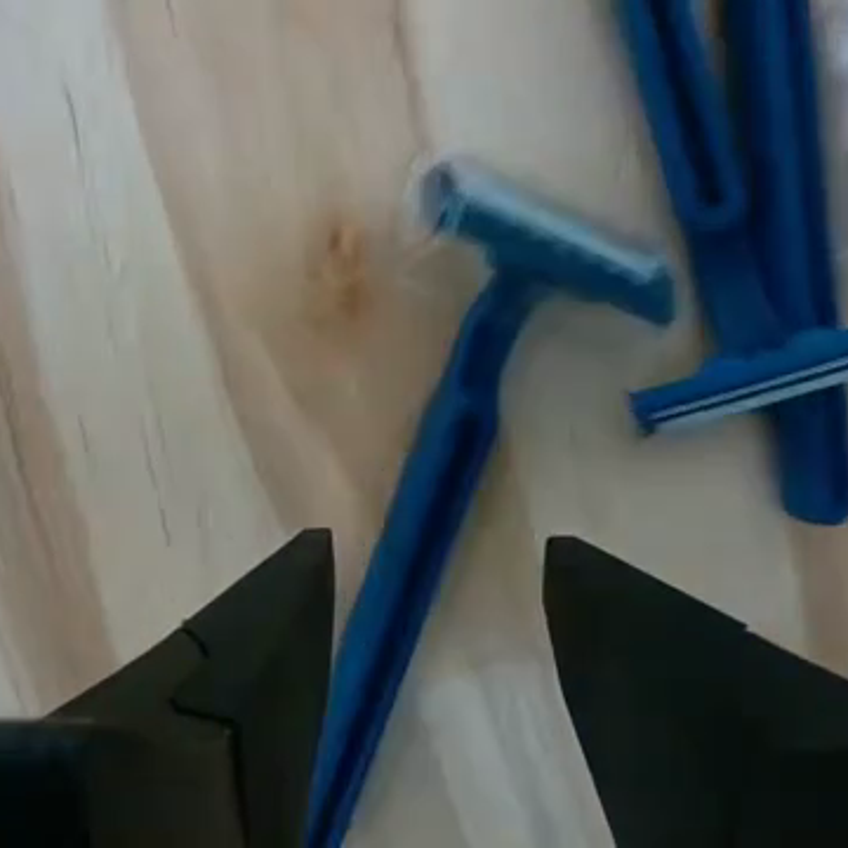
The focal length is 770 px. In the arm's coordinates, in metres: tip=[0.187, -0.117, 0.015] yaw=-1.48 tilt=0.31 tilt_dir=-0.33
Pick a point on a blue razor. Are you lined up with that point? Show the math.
Blue razor: at (472, 375)
Spot straight below the gripper: (428, 548)
Gap right in the image ≈ 0.006 m
Gap up in the image ≈ 0.027 m
Image right, in the arm's axes = (cos(yaw), sin(yaw)) = (cos(-1.48), sin(-1.48)) = (0.091, -0.996)
Image up, in the arm's axes = (-sin(yaw), cos(yaw)) = (0.996, 0.091)
Move = gap right · image right + gap up · image up = 0.006 · (0.091, -0.996) + 0.027 · (0.996, 0.091) = (0.027, -0.004) m
Goal = tip + move = (0.187, -0.117) + (0.027, -0.004) = (0.214, -0.121) m
Length of the move = √(0.027² + (-0.004)²) = 0.027 m
Lined up (within 0.02 m)? 0.027 ≥ 0.02, so no
